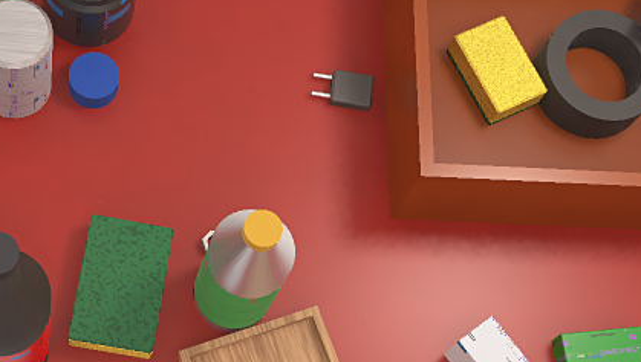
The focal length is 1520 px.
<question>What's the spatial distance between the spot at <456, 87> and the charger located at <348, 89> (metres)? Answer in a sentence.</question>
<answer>The vector from the spot at <456, 87> to the charger located at <348, 89> has a length of 0.11 m.</answer>
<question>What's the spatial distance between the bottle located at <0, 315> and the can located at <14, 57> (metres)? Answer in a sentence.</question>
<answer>The vector from the bottle located at <0, 315> to the can located at <14, 57> has a length of 0.26 m.</answer>
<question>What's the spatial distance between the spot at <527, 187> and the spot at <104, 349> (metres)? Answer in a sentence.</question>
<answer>The vector from the spot at <527, 187> to the spot at <104, 349> has a length of 0.39 m.</answer>
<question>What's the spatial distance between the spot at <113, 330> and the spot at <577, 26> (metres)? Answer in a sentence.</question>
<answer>The vector from the spot at <113, 330> to the spot at <577, 26> has a length of 0.52 m.</answer>
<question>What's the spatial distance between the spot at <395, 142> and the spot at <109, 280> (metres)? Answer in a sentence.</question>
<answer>The vector from the spot at <395, 142> to the spot at <109, 280> has a length of 0.29 m.</answer>
